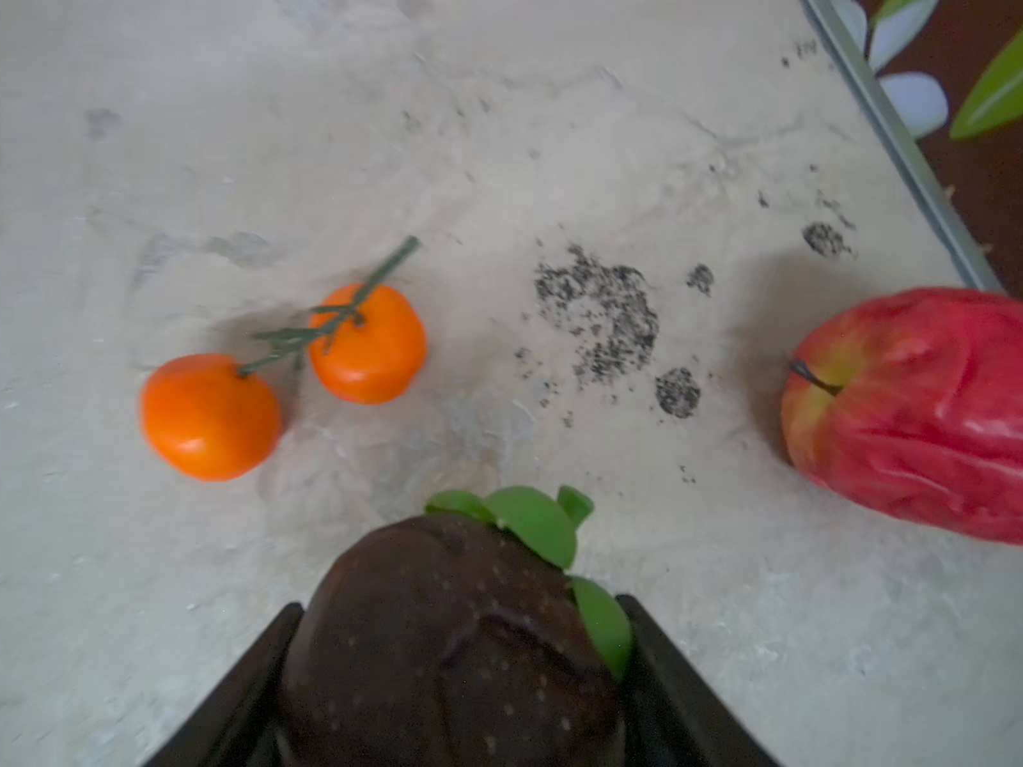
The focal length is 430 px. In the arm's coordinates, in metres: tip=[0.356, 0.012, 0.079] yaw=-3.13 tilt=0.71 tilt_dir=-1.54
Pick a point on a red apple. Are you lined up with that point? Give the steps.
Red apple: at (926, 424)
Going straight down, the gripper lands at: (445, 628)
Error right in the picture: about 0.133 m
Error up in the picture: about 0.043 m
Picture right, in the arm's axes = (cos(yaw), sin(yaw)) = (cos(-3.13), sin(-3.13)) = (-1.000, -0.012)
Picture up, in the arm's axes = (-sin(yaw), cos(yaw)) = (0.012, -1.000)
Move = error right * picture right + error up * picture up = 0.133 * (-1.000, -0.012) + 0.043 * (0.012, -1.000) = (-0.132, -0.045) m
New position = tip + move = (0.356, 0.012) + (-0.132, -0.045) = (0.224, -0.033) m
Length of the move = sqrt((-0.132)^2 + (-0.045)^2) = 0.139 m
Lined up (within 0.02 m)? 0.139 >= 0.02, so no
